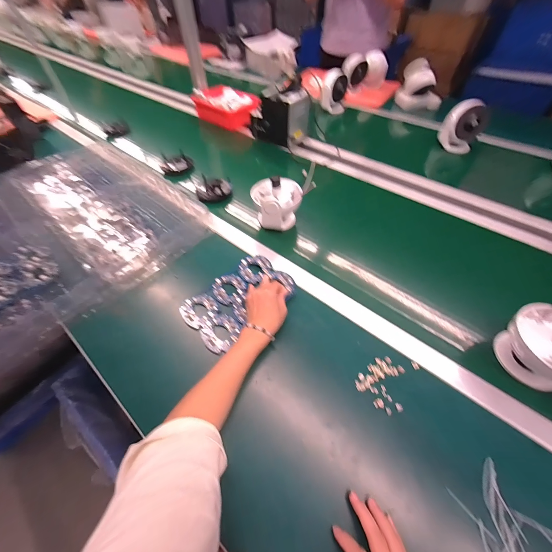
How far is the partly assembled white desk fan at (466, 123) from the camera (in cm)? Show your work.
Opposite edges: (481, 100), (447, 152)
True size ≈ 20.6 cm
Size in the image = sqrt((481 - 447)^2 + (152 - 100)^2) = 62 px
Focal length ≈ 240 px
Distance = focal length * true size / size in the image = 240 * 20.6 / 62 = 79.7 cm
